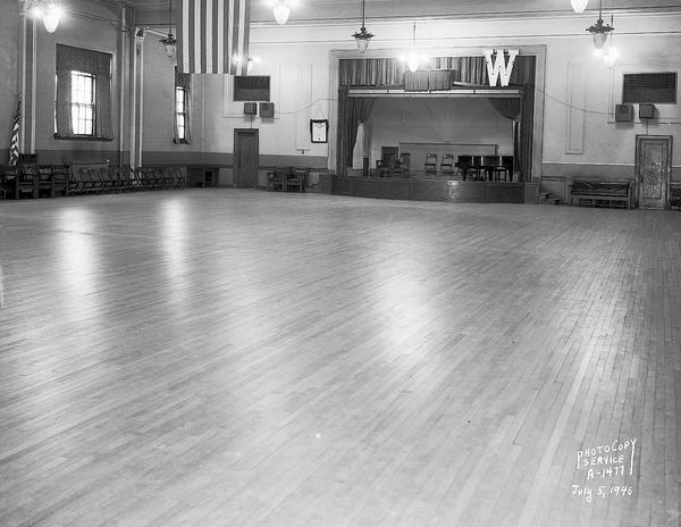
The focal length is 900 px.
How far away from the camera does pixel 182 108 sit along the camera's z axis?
2314cm

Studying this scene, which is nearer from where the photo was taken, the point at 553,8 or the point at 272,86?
the point at 553,8

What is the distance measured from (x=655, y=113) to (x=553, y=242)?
8.97 m

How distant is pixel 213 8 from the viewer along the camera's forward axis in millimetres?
10164

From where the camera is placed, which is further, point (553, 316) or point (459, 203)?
point (459, 203)

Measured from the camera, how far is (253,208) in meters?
16.1

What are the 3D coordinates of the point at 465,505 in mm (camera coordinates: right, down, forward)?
(403, 780, 2881)

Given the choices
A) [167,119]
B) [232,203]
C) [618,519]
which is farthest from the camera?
[167,119]

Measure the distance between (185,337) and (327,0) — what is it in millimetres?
16216

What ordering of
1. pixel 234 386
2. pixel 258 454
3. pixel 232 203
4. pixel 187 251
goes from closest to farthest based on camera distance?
pixel 258 454, pixel 234 386, pixel 187 251, pixel 232 203

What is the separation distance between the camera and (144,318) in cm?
596

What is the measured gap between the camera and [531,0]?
18.7 metres

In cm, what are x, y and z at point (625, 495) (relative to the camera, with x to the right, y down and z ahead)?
(96, 78, 300)

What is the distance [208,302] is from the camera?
21.6 ft

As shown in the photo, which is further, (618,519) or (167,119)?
(167,119)

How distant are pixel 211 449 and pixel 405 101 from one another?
841 inches

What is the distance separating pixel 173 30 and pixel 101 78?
2.64 m

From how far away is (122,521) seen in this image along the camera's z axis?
8.91 feet

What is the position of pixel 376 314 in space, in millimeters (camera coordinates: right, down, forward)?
(251, 355, 6297)

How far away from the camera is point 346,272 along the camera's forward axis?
8312 mm

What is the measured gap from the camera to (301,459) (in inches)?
130

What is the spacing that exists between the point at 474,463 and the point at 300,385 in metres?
1.30

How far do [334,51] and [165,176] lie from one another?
5158 millimetres
